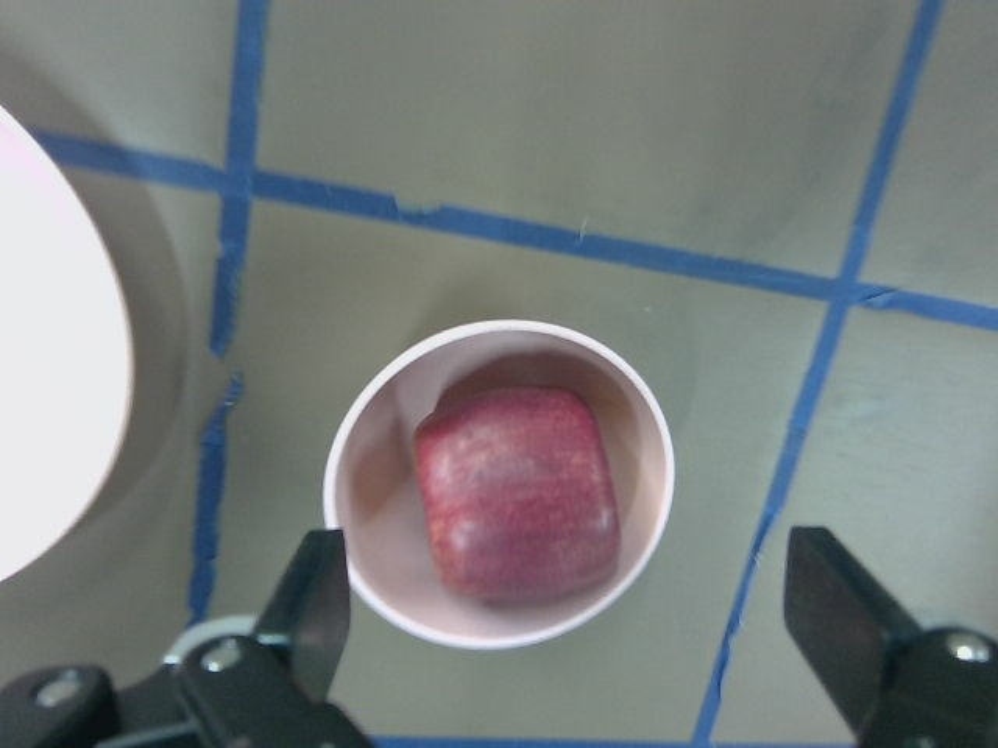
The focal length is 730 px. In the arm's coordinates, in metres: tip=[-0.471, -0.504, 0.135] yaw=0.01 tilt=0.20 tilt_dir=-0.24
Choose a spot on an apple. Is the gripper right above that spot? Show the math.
Apple: at (510, 458)
Where the gripper would land: (505, 433)
Gap right in the picture: about 0.001 m
Gap up in the picture: about -0.007 m
Picture right, in the arm's axes = (cos(yaw), sin(yaw)) = (cos(0.01), sin(0.01)) = (1.000, 0.010)
Picture up, in the arm's axes = (-sin(yaw), cos(yaw)) = (-0.010, 1.000)
Move = gap right * picture right + gap up * picture up = 0.001 * (1.000, 0.010) + (-0.007) * (-0.010, 1.000) = (0.001, -0.007) m
New position = tip + move = (-0.471, -0.504) + (0.001, -0.007) = (-0.470, -0.511) m
Length of the move = sqrt(0.001^2 + (-0.007)^2) = 0.007 m
Lined up (within 0.02 m)? 0.007 < 0.02, so yes
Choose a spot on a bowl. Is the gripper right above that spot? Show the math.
Bowl: at (371, 499)
Where the gripper would land: (505, 433)
Gap right in the picture: about -0.044 m
Gap up in the picture: about -0.033 m
Picture right, in the arm's axes = (cos(yaw), sin(yaw)) = (cos(0.01), sin(0.01)) = (1.000, 0.010)
Picture up, in the arm's axes = (-sin(yaw), cos(yaw)) = (-0.010, 1.000)
Move = gap right * picture right + gap up * picture up = -0.044 * (1.000, 0.010) + (-0.033) * (-0.010, 1.000) = (-0.044, -0.033) m
New position = tip + move = (-0.471, -0.504) + (-0.044, -0.033) = (-0.515, -0.537) m
Length of the move = sqrt((-0.044)^2 + (-0.033)^2) = 0.055 m
Lined up (within 0.02 m)? 0.055 >= 0.02, so no
